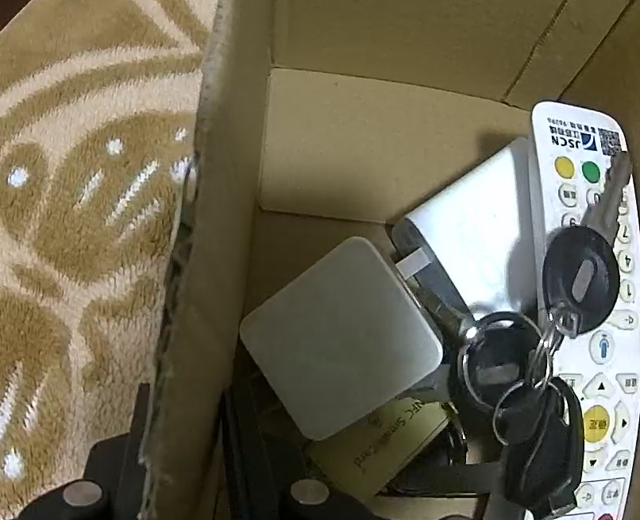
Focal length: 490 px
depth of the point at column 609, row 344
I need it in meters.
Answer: 0.131
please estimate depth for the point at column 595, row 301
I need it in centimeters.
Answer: 12.5
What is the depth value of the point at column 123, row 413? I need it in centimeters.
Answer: 16.4
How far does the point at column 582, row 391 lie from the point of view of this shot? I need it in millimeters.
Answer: 128
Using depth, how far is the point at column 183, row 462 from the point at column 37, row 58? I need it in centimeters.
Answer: 25.2
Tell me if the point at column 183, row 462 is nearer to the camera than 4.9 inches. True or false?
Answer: true
